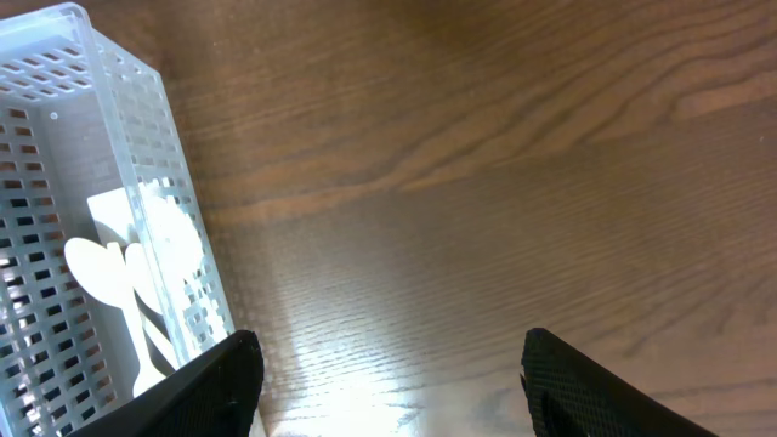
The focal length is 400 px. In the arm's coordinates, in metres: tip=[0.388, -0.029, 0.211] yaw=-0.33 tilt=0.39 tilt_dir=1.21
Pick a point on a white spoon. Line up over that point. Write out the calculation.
White spoon: at (95, 262)
Spot straight below the gripper: (383, 249)
Error right in the image ≈ -0.221 m
Error up in the image ≈ -0.008 m
Image right, in the arm's axes = (cos(yaw), sin(yaw)) = (cos(-0.33), sin(-0.33)) = (0.946, -0.324)
Image up, in the arm's axes = (-sin(yaw), cos(yaw)) = (0.324, 0.946)
Move = error right × image right + error up × image up = -0.221 × (0.946, -0.324) + (-0.008) × (0.324, 0.946) = (-0.212, 0.064) m
New position = tip + move = (0.388, -0.029) + (-0.212, 0.064) = (0.176, 0.035) m
Distance to move = √((-0.212)² + 0.064²) = 0.221 m
Lined up before moving (within 0.02 m)? 0.221 ≥ 0.02, so no
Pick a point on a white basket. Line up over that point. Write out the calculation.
White basket: at (90, 143)
Spot straight below the gripper: (383, 249)
Error right in the image ≈ -0.233 m
Error up in the image ≈ 0.084 m
Image right, in the arm's axes = (cos(yaw), sin(yaw)) = (cos(-0.33), sin(-0.33)) = (0.946, -0.324)
Image up, in the arm's axes = (-sin(yaw), cos(yaw)) = (0.324, 0.946)
Move = error right × image right + error up × image up = -0.233 × (0.946, -0.324) + 0.084 × (0.324, 0.946) = (-0.193, 0.155) m
New position = tip + move = (0.388, -0.029) + (-0.193, 0.155) = (0.195, 0.126) m
Distance to move = √((-0.193)² + 0.155²) = 0.248 m
Lined up before moving (within 0.02 m)? 0.248 ≥ 0.02, so no
